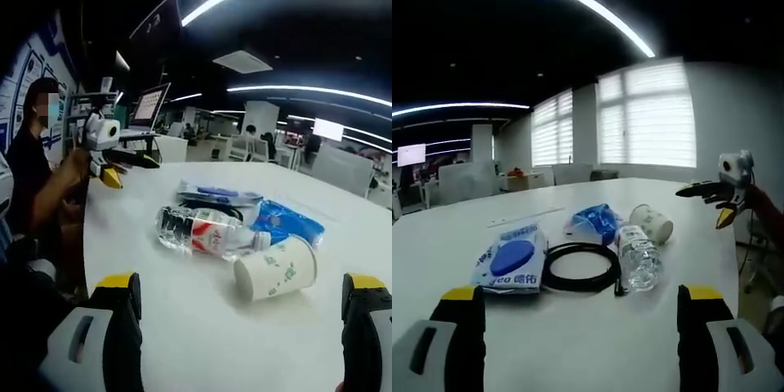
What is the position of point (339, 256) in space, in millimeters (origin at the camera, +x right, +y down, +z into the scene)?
(271, 120, 234)

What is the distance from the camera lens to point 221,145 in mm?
4720

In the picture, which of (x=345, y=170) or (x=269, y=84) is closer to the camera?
(x=345, y=170)

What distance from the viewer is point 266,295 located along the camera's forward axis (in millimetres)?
151

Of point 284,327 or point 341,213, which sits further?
point 341,213

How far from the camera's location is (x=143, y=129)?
780 mm

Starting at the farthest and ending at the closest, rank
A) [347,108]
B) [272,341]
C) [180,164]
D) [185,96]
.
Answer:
1. [185,96]
2. [347,108]
3. [180,164]
4. [272,341]

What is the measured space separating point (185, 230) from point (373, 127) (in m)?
5.78

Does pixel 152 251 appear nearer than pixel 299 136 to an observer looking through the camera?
Yes

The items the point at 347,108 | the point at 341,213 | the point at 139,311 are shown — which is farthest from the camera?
the point at 347,108

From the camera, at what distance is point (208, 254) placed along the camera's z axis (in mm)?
255

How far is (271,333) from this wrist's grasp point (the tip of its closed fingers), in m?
0.09

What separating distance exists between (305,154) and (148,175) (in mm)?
2583

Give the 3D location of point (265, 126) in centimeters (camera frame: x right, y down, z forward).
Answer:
(191.7, -201.8, 441.5)

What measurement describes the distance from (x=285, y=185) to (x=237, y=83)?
15.811 ft

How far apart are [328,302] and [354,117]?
18.227ft

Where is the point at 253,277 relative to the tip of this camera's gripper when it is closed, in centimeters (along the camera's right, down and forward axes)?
(1.2, 2.5, 3.2)

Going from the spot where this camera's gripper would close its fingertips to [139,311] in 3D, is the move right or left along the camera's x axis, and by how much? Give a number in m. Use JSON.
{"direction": "left", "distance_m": 0.080}

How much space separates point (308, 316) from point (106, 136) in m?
0.46

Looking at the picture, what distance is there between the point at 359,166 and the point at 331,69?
9.034 ft

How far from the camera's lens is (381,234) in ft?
0.94

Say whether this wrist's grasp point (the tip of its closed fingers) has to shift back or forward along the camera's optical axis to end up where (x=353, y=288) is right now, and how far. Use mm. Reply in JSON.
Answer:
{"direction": "back", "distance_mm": 65}

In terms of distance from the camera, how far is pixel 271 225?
0.28m

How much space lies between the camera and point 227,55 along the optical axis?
8.151 ft

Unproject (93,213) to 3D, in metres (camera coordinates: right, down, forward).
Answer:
(-0.230, 0.036, 0.334)

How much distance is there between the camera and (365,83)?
1488mm

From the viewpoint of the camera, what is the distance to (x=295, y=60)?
2.11 meters
